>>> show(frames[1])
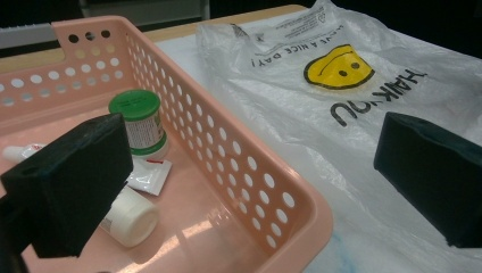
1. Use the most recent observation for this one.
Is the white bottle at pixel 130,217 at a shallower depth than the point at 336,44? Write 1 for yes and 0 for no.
1
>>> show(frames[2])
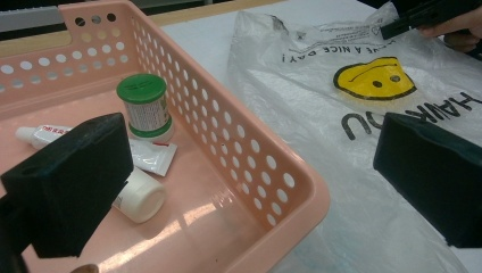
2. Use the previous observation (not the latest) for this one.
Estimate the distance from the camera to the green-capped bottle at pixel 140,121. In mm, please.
192 mm
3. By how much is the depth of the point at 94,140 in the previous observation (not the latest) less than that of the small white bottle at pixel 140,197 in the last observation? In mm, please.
102 mm
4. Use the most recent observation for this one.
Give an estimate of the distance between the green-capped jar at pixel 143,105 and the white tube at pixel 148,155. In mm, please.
43 mm
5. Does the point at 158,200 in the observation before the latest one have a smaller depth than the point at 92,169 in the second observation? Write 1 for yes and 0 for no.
0
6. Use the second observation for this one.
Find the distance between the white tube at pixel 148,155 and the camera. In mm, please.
211 mm
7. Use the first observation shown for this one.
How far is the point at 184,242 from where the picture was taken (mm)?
176 mm
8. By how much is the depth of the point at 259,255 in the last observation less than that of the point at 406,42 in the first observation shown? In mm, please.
364 mm
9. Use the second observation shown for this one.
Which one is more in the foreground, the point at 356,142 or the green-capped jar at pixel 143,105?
the green-capped jar at pixel 143,105
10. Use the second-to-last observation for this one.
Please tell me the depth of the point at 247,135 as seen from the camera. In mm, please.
142 mm
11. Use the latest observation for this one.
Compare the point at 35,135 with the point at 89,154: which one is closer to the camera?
the point at 89,154
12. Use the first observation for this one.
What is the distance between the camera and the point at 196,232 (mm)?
181 mm
